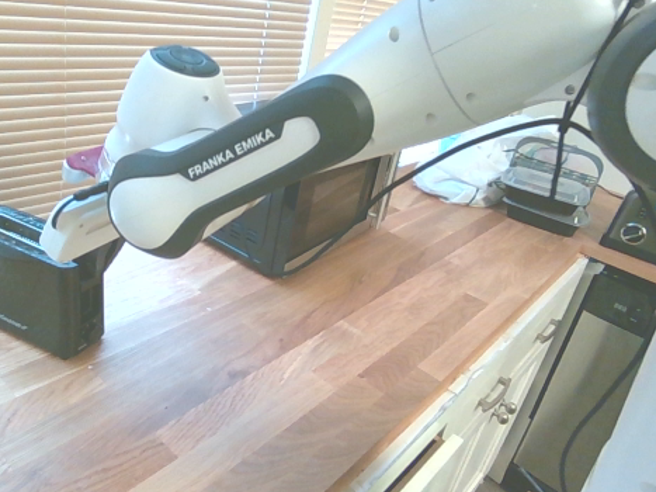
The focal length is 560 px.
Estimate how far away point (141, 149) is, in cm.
56.5
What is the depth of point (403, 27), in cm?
38.0
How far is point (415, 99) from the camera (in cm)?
38.4
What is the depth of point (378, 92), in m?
0.386
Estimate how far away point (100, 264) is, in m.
0.724
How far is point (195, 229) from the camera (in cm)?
46.6
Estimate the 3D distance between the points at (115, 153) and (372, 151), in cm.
29.4
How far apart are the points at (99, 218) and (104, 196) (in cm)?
2.6
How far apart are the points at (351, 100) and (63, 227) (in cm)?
35.2
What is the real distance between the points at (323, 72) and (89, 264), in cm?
47.2
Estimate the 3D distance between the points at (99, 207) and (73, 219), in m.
0.031
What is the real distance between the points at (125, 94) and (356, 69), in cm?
25.9
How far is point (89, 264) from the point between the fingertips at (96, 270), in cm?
1.6
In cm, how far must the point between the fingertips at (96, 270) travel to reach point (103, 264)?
3.1
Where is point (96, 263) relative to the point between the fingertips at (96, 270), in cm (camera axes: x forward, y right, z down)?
-2.9, 0.9, -1.2
